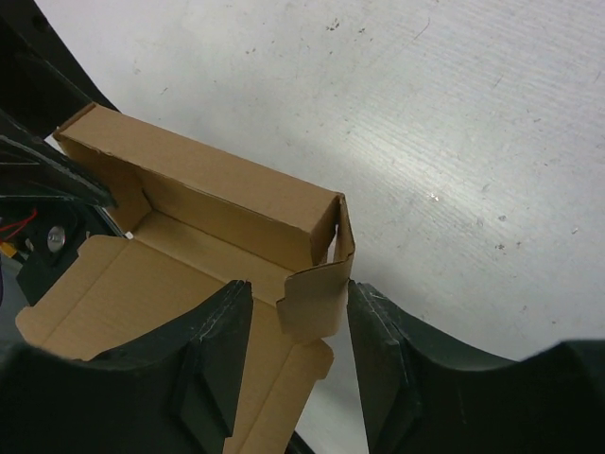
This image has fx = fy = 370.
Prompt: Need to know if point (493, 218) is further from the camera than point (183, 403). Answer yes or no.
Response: Yes

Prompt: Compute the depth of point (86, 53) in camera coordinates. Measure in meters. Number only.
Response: 0.436

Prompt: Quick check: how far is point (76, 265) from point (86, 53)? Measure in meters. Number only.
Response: 0.339

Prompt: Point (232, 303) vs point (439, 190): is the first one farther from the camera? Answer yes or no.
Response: No

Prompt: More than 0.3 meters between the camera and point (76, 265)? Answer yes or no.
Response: No

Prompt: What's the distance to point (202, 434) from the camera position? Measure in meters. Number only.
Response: 0.081

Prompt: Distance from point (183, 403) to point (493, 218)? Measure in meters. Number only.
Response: 0.223

